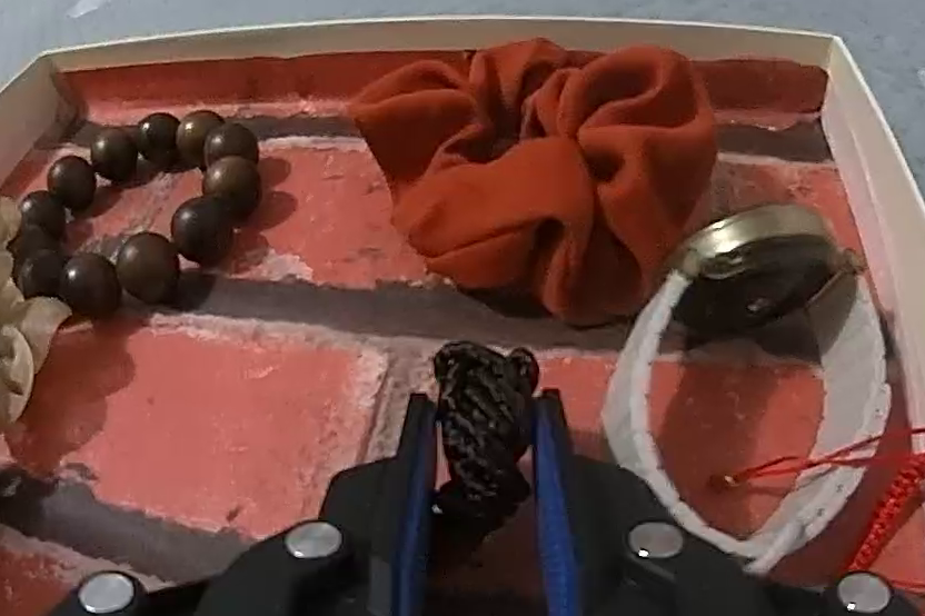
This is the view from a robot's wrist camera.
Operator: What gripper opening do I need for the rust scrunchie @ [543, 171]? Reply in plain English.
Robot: The real width of the rust scrunchie @ [543, 171] is roughly 8.6 cm.
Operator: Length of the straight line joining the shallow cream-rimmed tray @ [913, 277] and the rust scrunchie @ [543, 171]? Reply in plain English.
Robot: The 3D distance between the shallow cream-rimmed tray @ [913, 277] and the rust scrunchie @ [543, 171] comes to 9.3 cm.
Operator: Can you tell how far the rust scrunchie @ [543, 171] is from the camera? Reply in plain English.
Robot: Seen from the camera, the rust scrunchie @ [543, 171] lies at a depth of 15.5 cm.
